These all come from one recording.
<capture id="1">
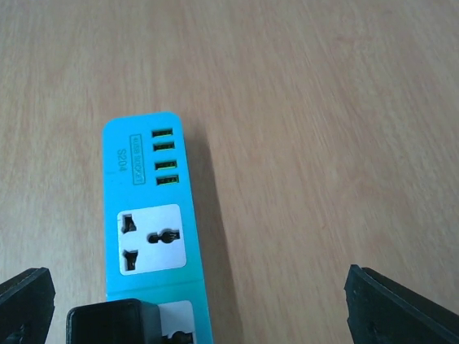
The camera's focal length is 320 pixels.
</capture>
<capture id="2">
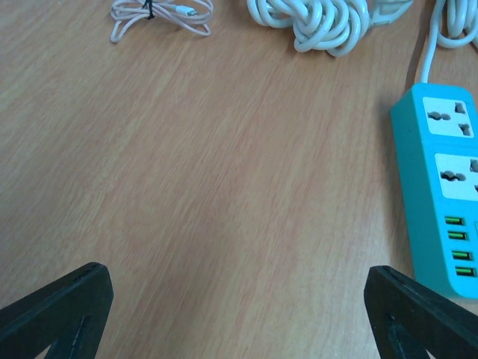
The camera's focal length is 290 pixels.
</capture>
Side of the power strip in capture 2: right.
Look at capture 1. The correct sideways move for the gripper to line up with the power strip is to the left.
